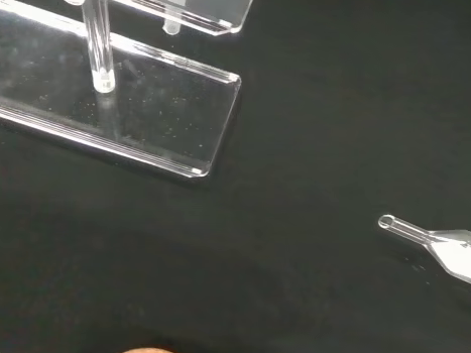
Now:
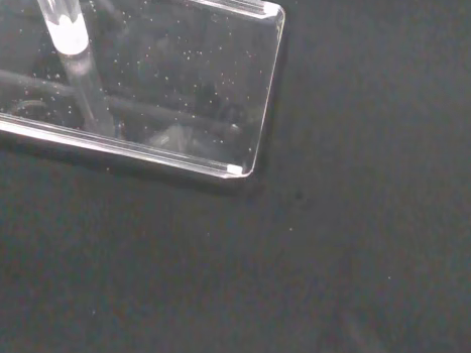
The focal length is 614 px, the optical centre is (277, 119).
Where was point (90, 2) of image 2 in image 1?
[119, 63]
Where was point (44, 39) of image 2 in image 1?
[88, 83]
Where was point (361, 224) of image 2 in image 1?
[274, 214]
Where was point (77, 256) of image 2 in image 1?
[91, 212]
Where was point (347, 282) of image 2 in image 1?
[260, 248]
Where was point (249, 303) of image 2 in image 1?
[195, 253]
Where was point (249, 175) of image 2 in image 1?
[205, 176]
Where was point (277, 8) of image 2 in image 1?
[237, 77]
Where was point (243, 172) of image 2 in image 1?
[201, 173]
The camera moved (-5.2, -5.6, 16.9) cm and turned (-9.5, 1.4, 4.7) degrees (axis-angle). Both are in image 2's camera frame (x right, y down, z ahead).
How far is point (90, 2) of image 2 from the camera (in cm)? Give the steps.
Match in image 1: (119, 63)
Lens distortion: small
Corrected for the turn = (119, 63) rotated by (9.5, -1.4, -4.7) degrees = (90, -28)
Shift in y = -28 - 2 = -30 px
Pixels from centre = -28 - 119 = -147 px
Depth = (focal length · move down - pixels from centre · move ahead) / shift = (614 · (-5.6) - (-147) · 16.9) / (-30) = (-3438.4 - (-2484.3)) / (-30) = -954.1 / (-30) = 31.8 cm
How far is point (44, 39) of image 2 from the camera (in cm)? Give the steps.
Match in image 1: (88, 83)
Lens distortion: small
Corrected for the turn = (88, 83) rotated by (9.5, -1.4, -4.7) degrees = (60, -5)
Shift in y = -5 - 39 = -44 px
Pixels from centre = -5 - 119 = -124 px
Depth = (focal length · move down - pixels from centre · move ahead) / shift = (614 · (-5.6) - (-124) · 16.9) / (-44) = (-3438.4 - (-2095.6)) / (-44) = -1342.8 / (-44) = 30.5 cm
